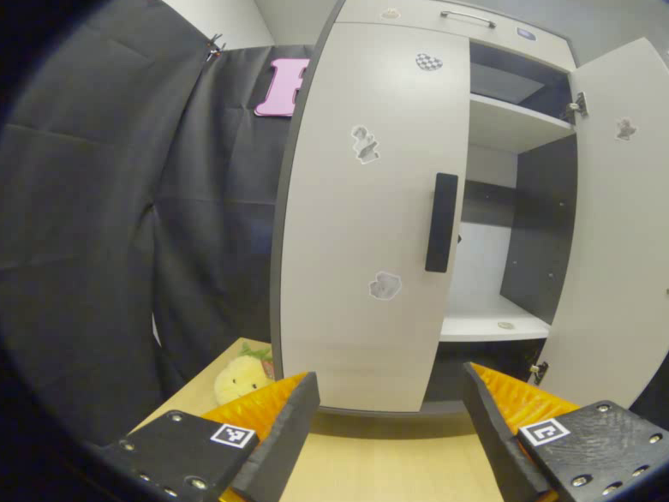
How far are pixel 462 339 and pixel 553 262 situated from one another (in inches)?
11.40

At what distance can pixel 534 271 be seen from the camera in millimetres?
508

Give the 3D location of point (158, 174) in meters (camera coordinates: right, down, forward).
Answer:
(-0.687, -0.306, 0.846)

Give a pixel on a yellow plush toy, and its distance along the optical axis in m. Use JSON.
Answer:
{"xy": [238, 377], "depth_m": 0.526}

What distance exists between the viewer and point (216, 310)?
3.179ft

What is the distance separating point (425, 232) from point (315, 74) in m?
0.35

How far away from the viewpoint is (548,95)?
0.39 m

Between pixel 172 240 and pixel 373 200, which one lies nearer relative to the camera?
pixel 373 200

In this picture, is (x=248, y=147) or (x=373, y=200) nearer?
(x=373, y=200)

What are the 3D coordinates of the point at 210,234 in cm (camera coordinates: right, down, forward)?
(-45.6, -6.2, 92.6)

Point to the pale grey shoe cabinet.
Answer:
(456, 19)

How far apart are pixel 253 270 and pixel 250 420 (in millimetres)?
885

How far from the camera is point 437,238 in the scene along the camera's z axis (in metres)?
0.34

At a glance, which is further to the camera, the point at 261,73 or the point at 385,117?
the point at 261,73

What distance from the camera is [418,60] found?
13.40 inches

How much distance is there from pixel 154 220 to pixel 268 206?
48.5cm

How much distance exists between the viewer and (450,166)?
1.191 ft

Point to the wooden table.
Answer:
(388, 481)

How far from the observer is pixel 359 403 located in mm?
442

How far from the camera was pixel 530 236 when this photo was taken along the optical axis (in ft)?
1.75

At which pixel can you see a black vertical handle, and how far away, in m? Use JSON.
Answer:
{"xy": [442, 223], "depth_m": 0.335}
